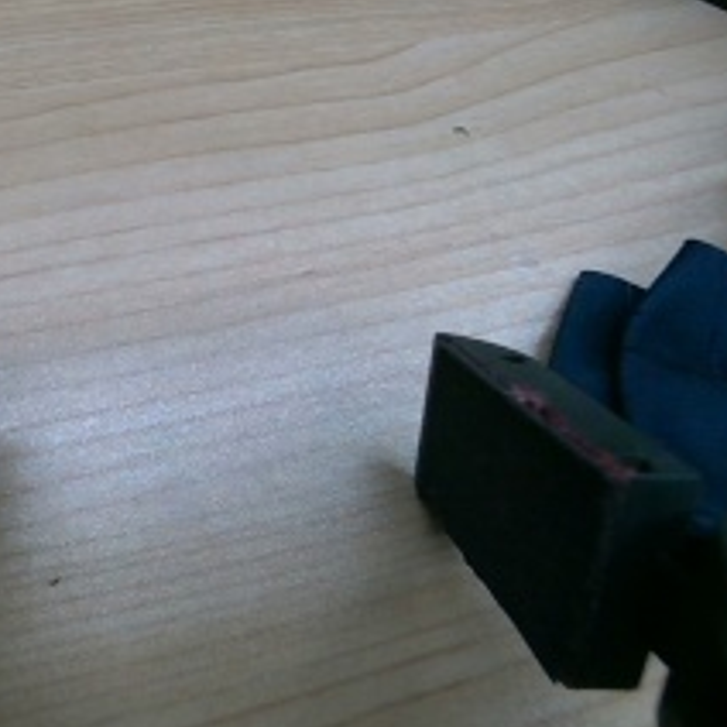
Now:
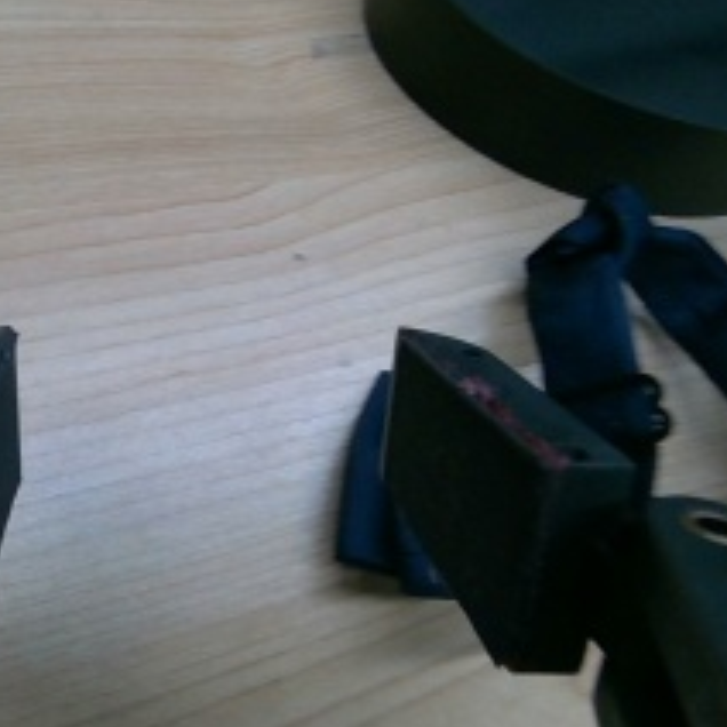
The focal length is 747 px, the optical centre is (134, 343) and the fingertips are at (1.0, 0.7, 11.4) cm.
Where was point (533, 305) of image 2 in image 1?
out of view
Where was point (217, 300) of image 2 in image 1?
[354, 183]
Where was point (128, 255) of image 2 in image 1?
[238, 129]
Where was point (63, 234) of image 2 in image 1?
[155, 106]
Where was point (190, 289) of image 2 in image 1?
[318, 170]
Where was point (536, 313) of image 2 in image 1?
out of view
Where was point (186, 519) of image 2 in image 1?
[324, 460]
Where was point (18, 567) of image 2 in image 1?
[98, 518]
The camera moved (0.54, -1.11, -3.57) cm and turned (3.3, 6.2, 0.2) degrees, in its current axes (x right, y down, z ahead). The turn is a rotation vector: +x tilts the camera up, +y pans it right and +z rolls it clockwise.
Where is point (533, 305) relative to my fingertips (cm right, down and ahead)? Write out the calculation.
Same point in image 1: out of view, so can't triangulate
Depth ~ 16.5 cm
Right of the camera = (x - centre x) * depth / focal length = (533 - 134) * 16.5 / 747 = 8.8 cm
Down from the camera = (y - centre y) * depth / focal length = (305 - 343) * 16.5 / 747 = -0.8 cm
Offset = (right, down, depth) - fingertips = (8.8, -0.8, 16.5) - (1.0, 0.7, 11.4) = (7.8, -1.5, 5.1) cm
Between the fingers? no
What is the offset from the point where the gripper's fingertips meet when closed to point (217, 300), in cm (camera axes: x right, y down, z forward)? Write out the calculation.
Same point in image 1: (354, 183)
Lens distortion: small
Corrected for the turn = (354, 183) rotated by (-3.3, -6.2, -0.2) degrees = (266, 230)
Shift in y = 230 - 300 = -70 px
Pixels from centre = 230 - 343 = -113 px
Depth = (focal length * move down - pixels from centre * move ahead) / shift = (747 * (-1.11) - (-113) * (-3.57)) / (-70) = (-829.17 - 403.41) / (-70) = -1232.58 / (-70) = 17.6 cm
Right of the camera = (x - centre x) * depth / focal length = (217 - 134) * 17.6 / 747 = 2.0 cm
Down from the camera = (y - centre y) * depth / focal length = (300 - 343) * 17.6 / 747 = -1.0 cm
Offset = (right, down, depth) - fingertips = (2.0, -1.0, 17.6) - (1.0, 0.7, 11.4) = (1.0, -1.7, 6.2) cm
Between the fingers? no
